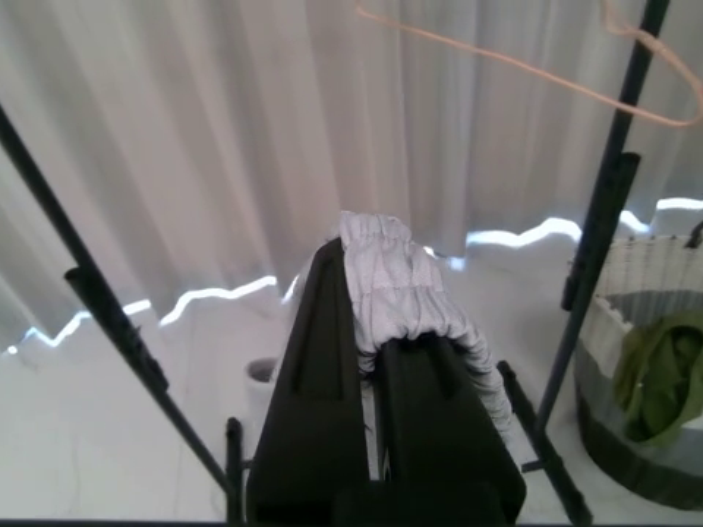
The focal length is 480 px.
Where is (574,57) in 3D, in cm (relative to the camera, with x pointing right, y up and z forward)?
(56.7, 52.4, 125.0)

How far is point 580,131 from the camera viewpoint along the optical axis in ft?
4.564

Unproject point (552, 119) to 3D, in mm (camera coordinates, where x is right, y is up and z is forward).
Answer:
(556, 400, 1357)

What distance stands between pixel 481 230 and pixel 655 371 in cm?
92.4

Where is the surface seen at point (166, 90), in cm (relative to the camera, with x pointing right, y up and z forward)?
(-44.8, 42.1, 111.8)

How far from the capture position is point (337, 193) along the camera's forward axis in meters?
1.404

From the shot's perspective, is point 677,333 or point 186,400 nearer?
point 677,333

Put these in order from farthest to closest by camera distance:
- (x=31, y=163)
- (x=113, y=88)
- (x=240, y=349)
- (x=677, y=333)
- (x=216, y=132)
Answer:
(x=240, y=349) → (x=216, y=132) → (x=113, y=88) → (x=677, y=333) → (x=31, y=163)

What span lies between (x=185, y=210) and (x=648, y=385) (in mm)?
1162

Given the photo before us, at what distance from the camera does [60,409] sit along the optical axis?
131.0 centimetres

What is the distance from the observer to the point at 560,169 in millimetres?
1486

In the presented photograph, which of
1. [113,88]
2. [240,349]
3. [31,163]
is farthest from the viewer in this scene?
[240,349]

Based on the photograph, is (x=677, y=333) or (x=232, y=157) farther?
(x=232, y=157)

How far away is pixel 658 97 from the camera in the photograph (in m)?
1.347

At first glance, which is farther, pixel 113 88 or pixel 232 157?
pixel 232 157

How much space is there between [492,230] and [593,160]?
0.352 meters

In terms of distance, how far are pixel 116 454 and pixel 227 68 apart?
1029 millimetres

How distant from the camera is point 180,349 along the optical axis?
144.1 centimetres

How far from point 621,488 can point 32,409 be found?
1533 mm

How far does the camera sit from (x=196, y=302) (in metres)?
1.574

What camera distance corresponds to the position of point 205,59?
1.084 m

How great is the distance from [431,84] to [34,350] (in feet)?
4.820

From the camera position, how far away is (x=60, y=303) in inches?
59.18
